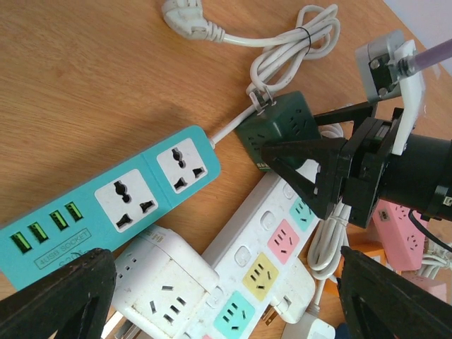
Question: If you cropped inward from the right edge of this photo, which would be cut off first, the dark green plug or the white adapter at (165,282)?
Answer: The dark green plug.

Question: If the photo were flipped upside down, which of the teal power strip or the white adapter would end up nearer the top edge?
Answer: The white adapter.

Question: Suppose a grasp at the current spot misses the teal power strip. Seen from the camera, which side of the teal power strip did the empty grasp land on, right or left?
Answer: Right.

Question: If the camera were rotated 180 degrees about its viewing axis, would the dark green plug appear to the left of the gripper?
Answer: Yes.

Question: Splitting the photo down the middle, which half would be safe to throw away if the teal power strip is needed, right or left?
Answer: Right.

